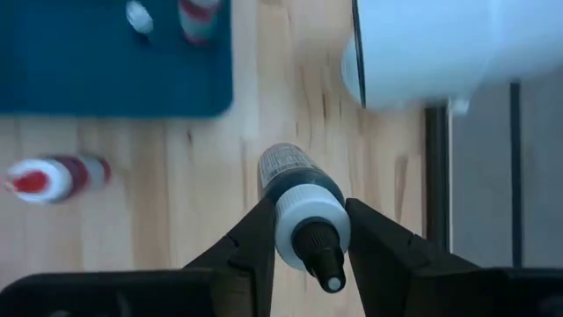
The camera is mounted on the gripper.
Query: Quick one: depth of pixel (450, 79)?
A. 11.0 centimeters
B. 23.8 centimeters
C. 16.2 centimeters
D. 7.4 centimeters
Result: B.
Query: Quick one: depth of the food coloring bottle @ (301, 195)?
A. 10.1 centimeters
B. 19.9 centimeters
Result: A.
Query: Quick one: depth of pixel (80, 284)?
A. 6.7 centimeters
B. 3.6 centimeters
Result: B.
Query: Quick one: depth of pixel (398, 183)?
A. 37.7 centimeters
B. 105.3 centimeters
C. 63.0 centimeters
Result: A.
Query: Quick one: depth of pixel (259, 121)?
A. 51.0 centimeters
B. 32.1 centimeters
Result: B.
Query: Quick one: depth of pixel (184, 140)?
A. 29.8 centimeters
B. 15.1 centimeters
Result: A.
